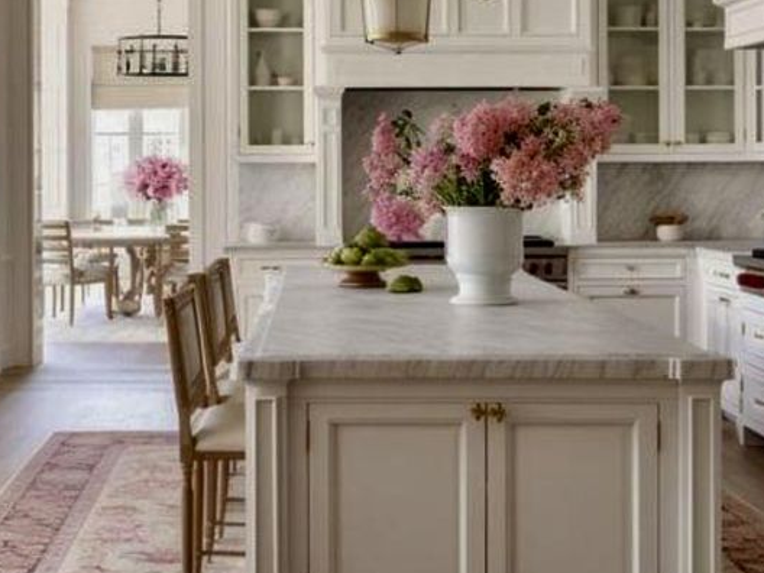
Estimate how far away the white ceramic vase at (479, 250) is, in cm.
366.0
